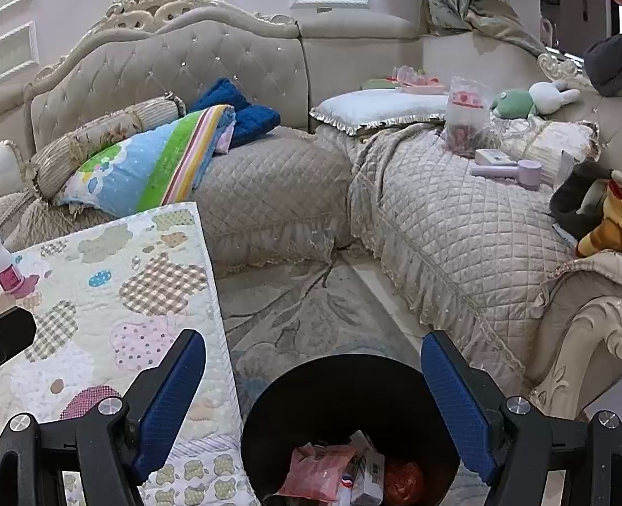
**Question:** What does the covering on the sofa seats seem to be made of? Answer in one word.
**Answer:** Fabric

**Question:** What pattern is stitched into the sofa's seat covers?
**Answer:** The seat covers have a quilted diamond pattern.

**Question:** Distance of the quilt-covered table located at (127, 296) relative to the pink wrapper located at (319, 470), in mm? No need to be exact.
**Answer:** 331

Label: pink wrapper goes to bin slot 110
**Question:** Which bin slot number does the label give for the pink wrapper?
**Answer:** The label gives bin slot 110.

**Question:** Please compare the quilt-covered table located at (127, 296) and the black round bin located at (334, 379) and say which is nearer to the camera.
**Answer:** black round bin

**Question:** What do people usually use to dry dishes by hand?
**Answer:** A dish towel

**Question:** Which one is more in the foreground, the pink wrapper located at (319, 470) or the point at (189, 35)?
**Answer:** pink wrapper located at (319, 470)

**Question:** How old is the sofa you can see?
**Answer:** I can't tell the sofa's age from a photo.

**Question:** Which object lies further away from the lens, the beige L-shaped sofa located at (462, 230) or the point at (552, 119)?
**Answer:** point at (552, 119)

